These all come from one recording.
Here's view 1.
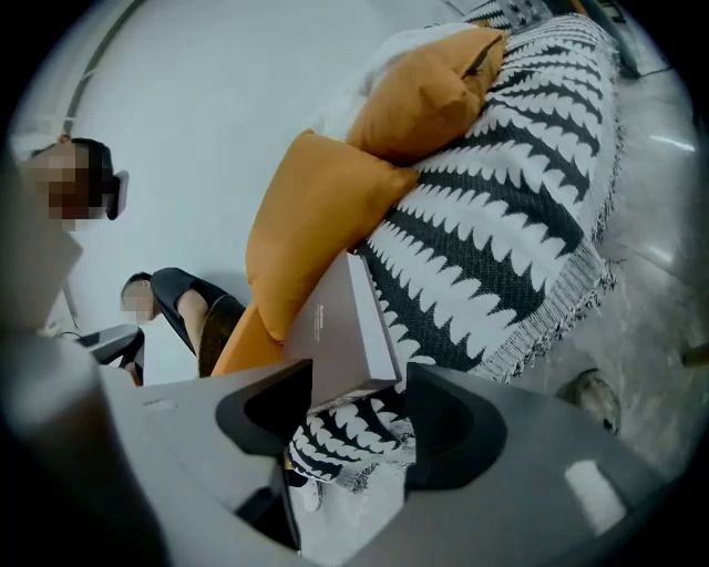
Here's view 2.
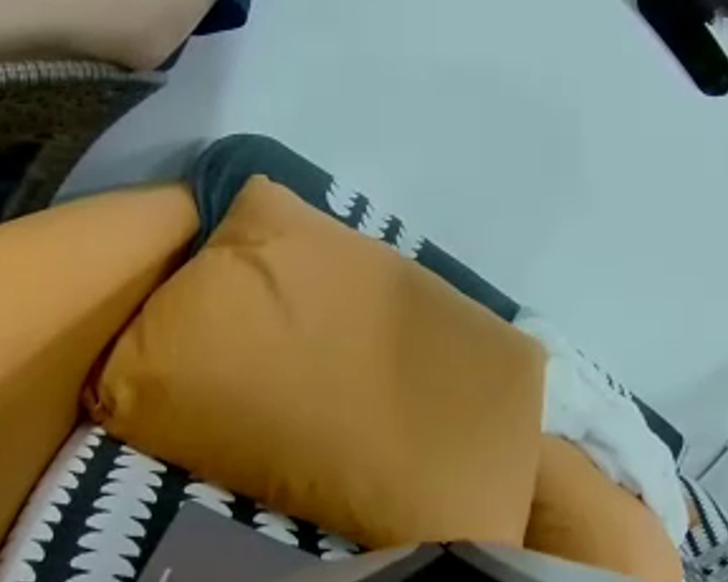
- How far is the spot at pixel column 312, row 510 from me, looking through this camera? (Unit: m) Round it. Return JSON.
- {"answer_m": 0.29}
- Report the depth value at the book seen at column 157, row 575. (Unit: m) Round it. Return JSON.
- {"answer_m": 0.19}
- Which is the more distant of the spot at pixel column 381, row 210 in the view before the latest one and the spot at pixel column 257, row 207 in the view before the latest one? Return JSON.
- {"answer": "spot at pixel column 257, row 207 in the view before the latest one"}
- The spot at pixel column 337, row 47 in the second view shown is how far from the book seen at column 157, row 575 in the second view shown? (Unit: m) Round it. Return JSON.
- {"answer_m": 0.65}
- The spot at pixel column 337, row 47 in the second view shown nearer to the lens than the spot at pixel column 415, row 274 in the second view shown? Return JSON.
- {"answer": false}
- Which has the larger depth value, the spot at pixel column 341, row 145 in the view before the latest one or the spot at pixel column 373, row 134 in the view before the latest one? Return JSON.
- {"answer": "spot at pixel column 341, row 145 in the view before the latest one"}
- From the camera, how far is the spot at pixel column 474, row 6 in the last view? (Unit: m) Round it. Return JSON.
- {"answer_m": 0.53}
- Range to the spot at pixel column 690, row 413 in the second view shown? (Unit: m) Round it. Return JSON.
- {"answer_m": 0.93}
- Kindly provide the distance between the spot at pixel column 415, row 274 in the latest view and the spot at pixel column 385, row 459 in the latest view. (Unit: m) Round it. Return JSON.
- {"answer_m": 0.23}
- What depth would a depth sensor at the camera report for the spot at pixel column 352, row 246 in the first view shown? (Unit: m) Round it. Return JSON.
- {"answer_m": 0.24}
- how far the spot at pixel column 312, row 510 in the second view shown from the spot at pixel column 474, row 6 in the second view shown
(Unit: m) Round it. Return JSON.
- {"answer_m": 0.71}
